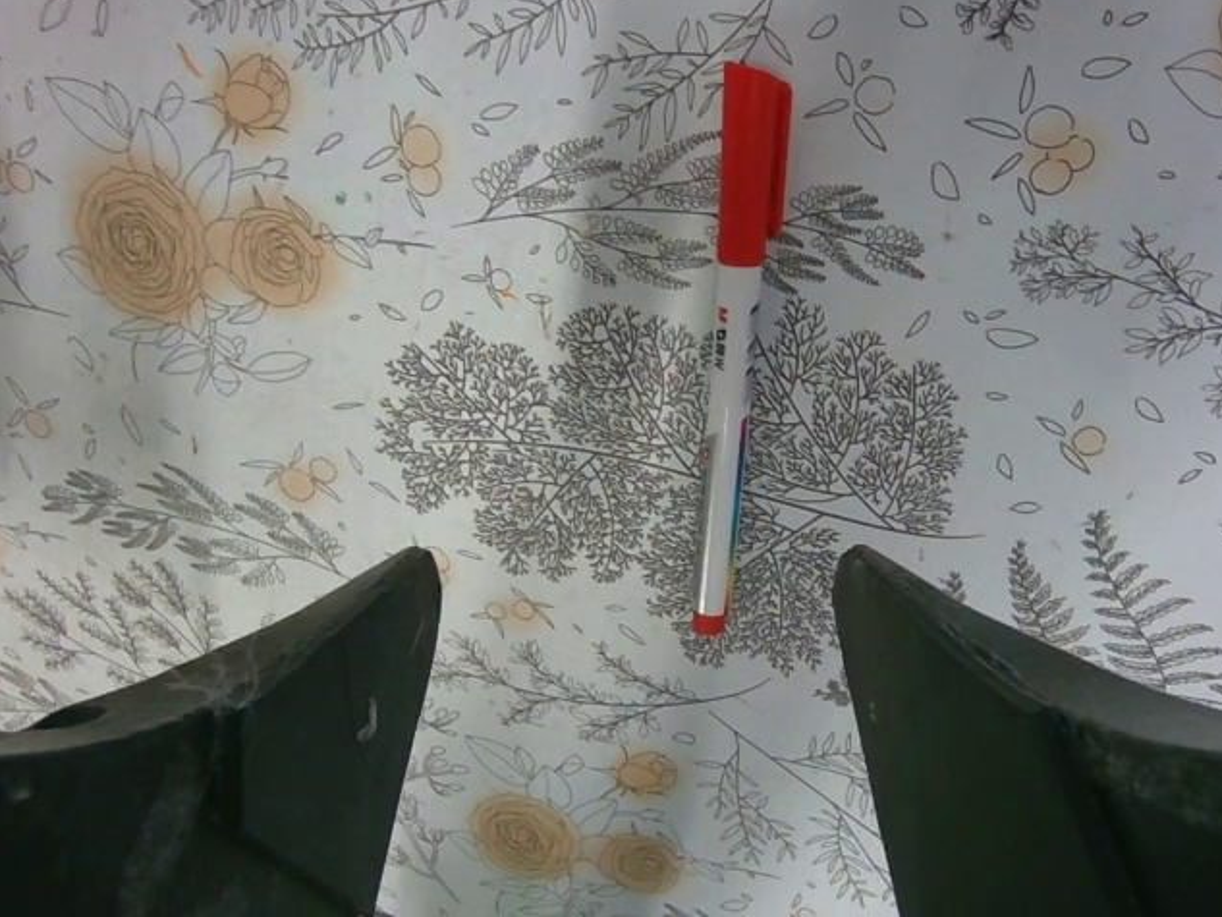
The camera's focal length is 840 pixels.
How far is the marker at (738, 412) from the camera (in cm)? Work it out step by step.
True size ~ 13.3 cm
Edge pixels: (727, 614), (758, 68)
Apparent size = sqrt((758 - 727)**2 + (614 - 68)**2) = 547 px
Distance from the camera = focal length * true size / apparent size = 840 * 13.3 / 547 = 20.4 cm
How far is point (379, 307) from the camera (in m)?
0.220
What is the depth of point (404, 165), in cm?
20.5
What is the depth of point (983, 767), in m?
0.085
